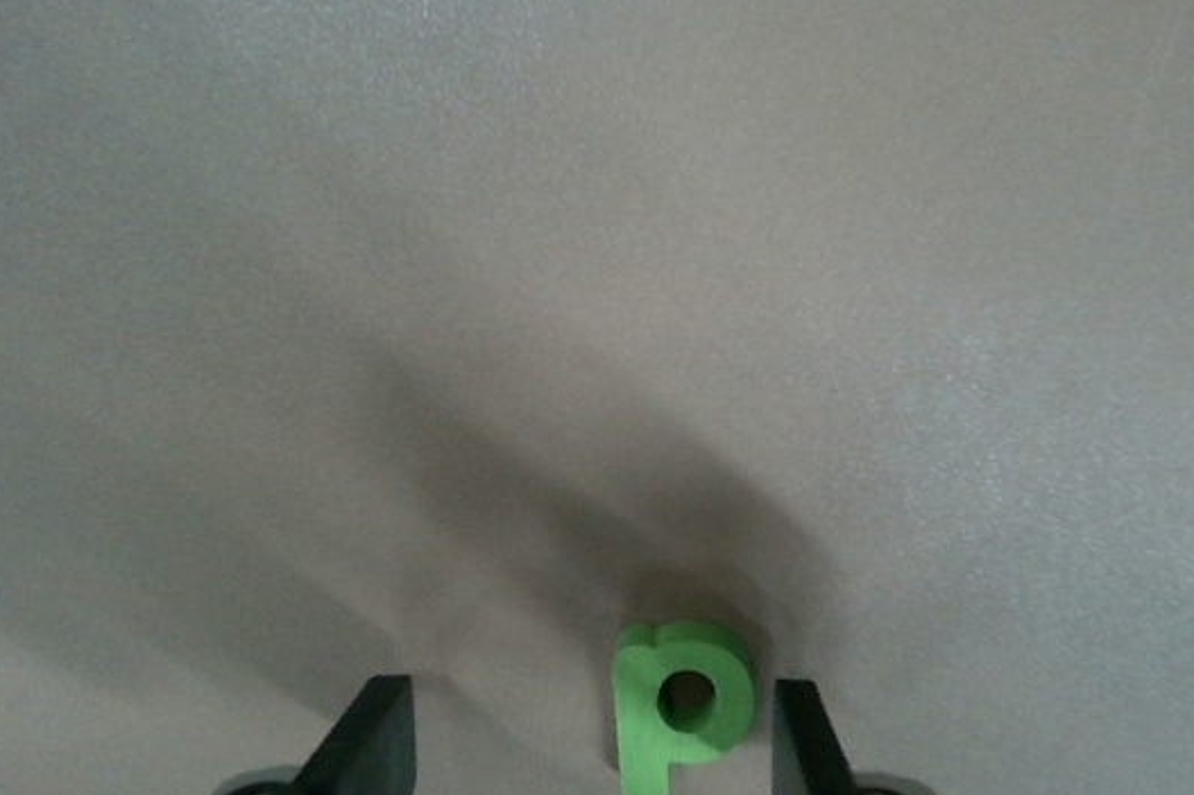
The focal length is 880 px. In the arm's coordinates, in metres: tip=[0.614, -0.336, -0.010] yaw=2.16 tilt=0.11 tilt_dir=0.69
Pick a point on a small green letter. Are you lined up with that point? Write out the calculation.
Small green letter: at (667, 730)
Going straight down, the gripper lands at: (591, 749)
Offset right in the image ≈ 0.014 m
Offset up in the image ≈ 0.011 m
Image right, in the arm's axes = (cos(yaw), sin(yaw)) = (cos(2.16), sin(2.16)) = (-0.556, 0.831)
Image up, in the arm's axes = (-sin(yaw), cos(yaw)) = (-0.831, -0.556)
Move = offset right · image right + offset up · image up = 0.014 · (-0.556, 0.831) + 0.011 · (-0.831, -0.556) = (-0.017, 0.006) m
Goal = tip + move = (0.614, -0.336) + (-0.017, 0.006) = (0.597, -0.330) m
Length of the move = √((-0.017)² + 0.006²) = 0.018 m
Lined up (within 0.02 m)? 0.018 < 0.02, so yes
